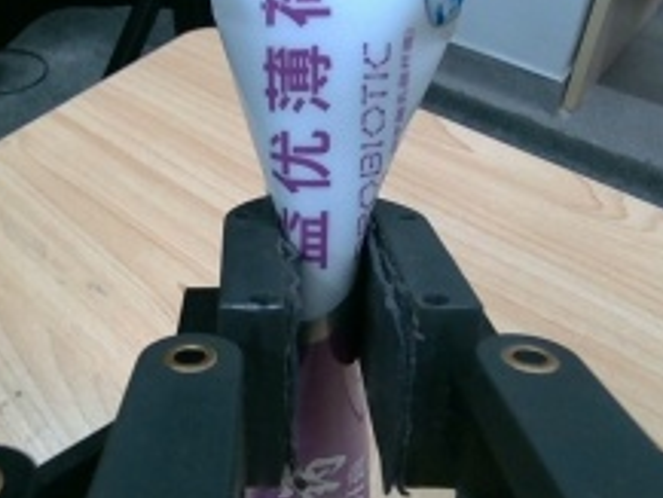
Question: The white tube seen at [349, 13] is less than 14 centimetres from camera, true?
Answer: yes

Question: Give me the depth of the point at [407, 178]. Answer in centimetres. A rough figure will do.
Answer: Roughly 35 centimetres from the viewpoint.

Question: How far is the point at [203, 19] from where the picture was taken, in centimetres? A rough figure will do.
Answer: I'd say 135 centimetres.

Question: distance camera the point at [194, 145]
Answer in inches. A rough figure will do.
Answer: 14 inches or so.

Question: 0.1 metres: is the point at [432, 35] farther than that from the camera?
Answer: no

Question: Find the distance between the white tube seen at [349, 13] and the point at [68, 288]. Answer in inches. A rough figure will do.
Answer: approx 10 inches

